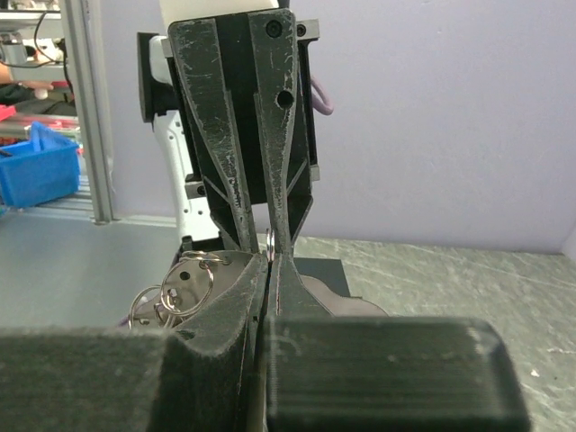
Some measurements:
> What distance is there between the surface at (81, 87) and the surface at (468, 372), in centimeters?
Straight line: 77 cm.
> What distance is there between the surface at (95, 269) and the surface at (237, 138), in centimeters?
Straight line: 58 cm.
> What distance is there between the surface at (284, 148) and the surface at (302, 127), in centimeters?
Straight line: 3 cm.
> depth of the surface at (95, 269)
Measure in centimeters.
I'd estimate 66 cm.
> Give the range difference of the surface at (541, 186) relative to the surface at (468, 372). Measure in centimeters.
I'd say 77 cm.
> the depth at the surface at (81, 87), in centimeters?
I'd say 66 cm.
> Camera-to-surface at (284, 148) range, in centimeters?
18 cm or so.
> Guess how far the surface at (302, 127) is from the lens. Measure in centimeters.
Estimated at 20 cm.
